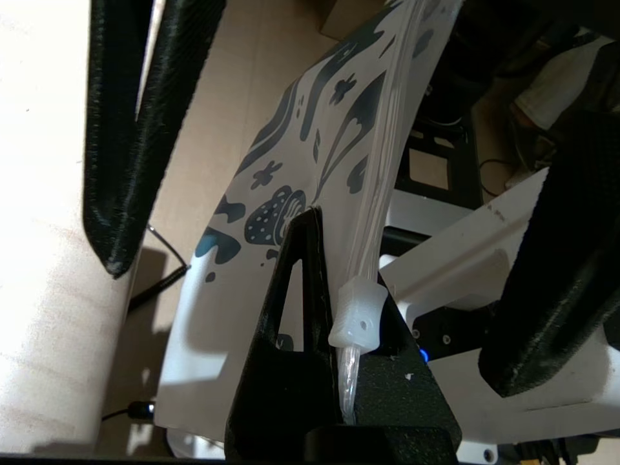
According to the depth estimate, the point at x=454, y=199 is 20.9 inches from the camera.
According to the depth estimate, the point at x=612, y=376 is 9.2 inches from the camera.
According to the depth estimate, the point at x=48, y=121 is 7.7 inches from the camera.
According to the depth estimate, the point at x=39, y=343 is 6.5 inches from the camera.
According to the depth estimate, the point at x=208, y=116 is 47.0 inches from the camera.
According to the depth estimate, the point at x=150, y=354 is 34.6 inches from the camera.
